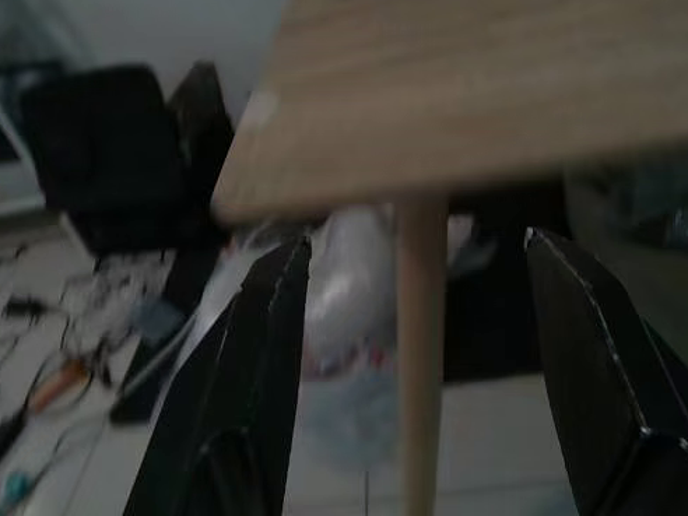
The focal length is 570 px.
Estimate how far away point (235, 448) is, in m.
0.066
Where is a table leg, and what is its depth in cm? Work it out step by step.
Pixel: (420, 350)
Edges: (399, 355), (442, 355)
Apparent size = 442 - 399 = 43 px
Actual size: about 4.2 cm
Distance = focal length * actual size / apparent size = 570 * 4.2 / 43 = 55.7 cm
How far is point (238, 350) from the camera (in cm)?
7.7
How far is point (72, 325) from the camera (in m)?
1.245
